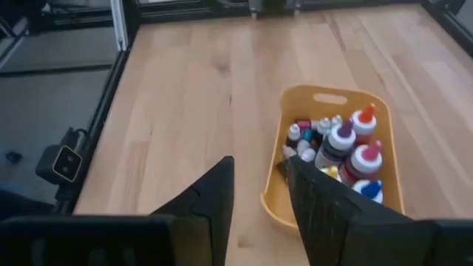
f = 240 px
Query: Is the TCP nearer the shallow orange tray at [311, 102] or the white cap at [366, 158]?
Result: white cap
